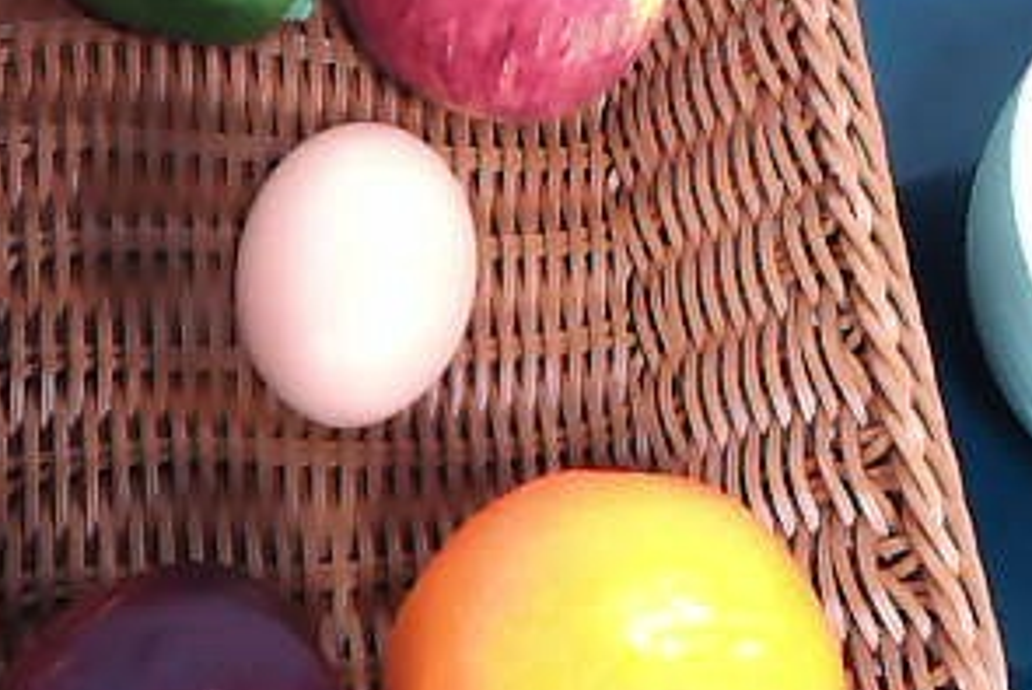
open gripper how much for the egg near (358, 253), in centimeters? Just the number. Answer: 4.4
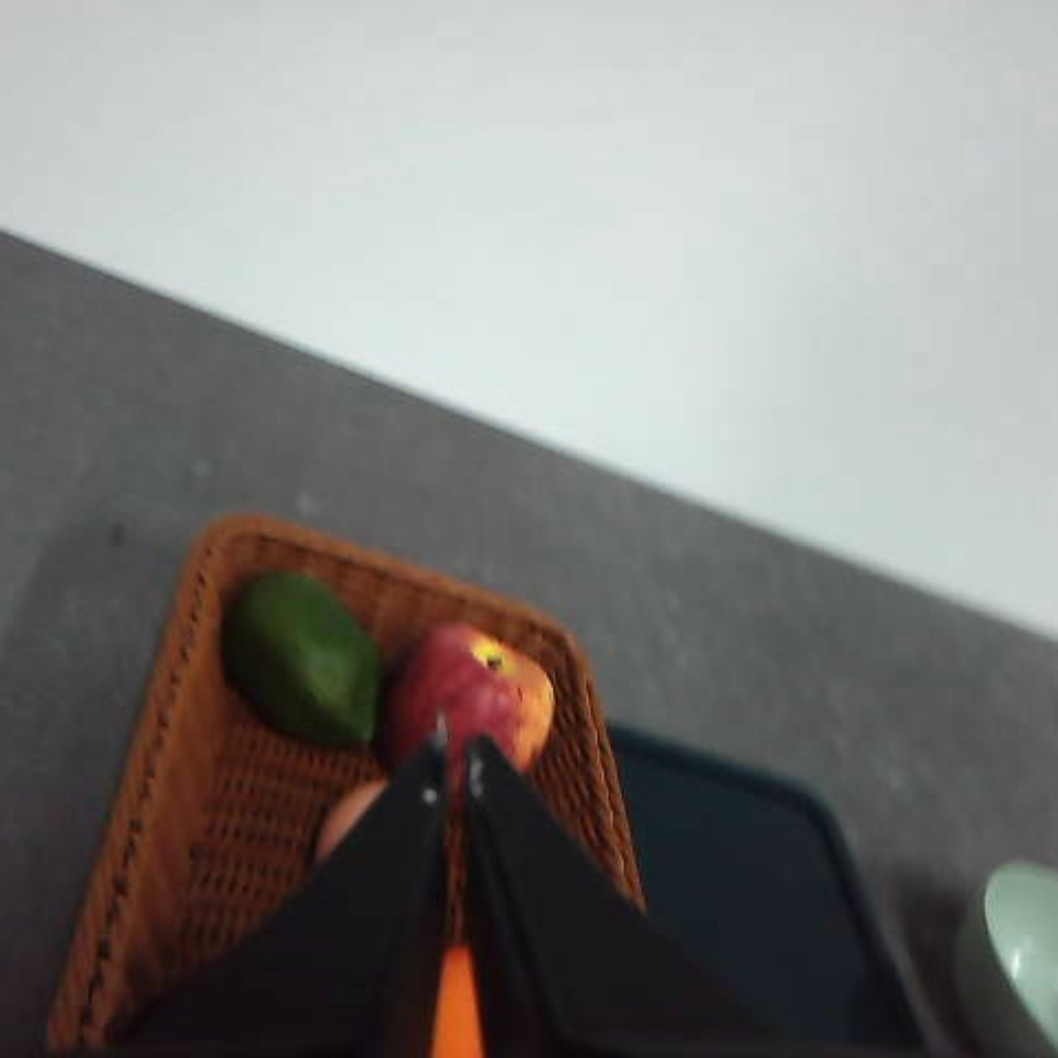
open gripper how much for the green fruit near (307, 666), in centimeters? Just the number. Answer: 6.6
